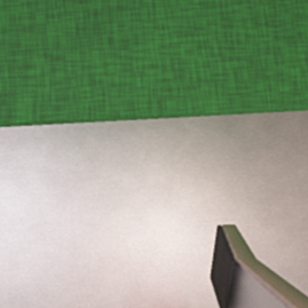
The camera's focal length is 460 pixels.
Please report the distance between the lens and the spot at pixel (128, 29). A rough figure will do. Tell me briefly. Answer: Approximately 39 centimeters.
Does the spot at pixel (216, 15) lie farther from the camera than the spot at pixel (257, 251)? Answer: No.
Quick check: how far is the spot at pixel (216, 15) from the spot at pixel (110, 95)? A rough figure will do. Tell me briefly. Answer: The distance is about 12 centimeters.
farther from camera: the spot at pixel (12, 109) than the spot at pixel (181, 277)? Answer: No.
